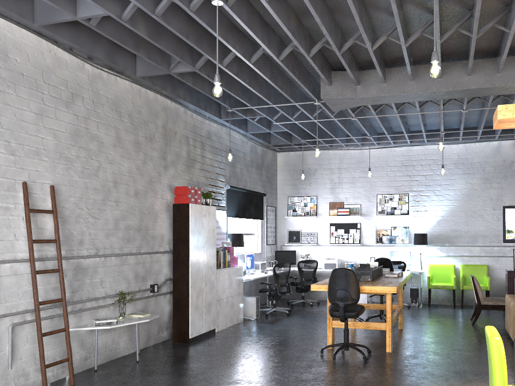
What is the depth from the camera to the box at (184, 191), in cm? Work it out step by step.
Opposite edges: (174, 190), (196, 190)
Real size across the line of sight ≈ 33.4 cm
Size in the image = 196 − 174 = 22 px
Focal length ≈ 510 px
Distance = focal length × real size / size in the image = 510 × 33.4 / 22 = 774.3 cm
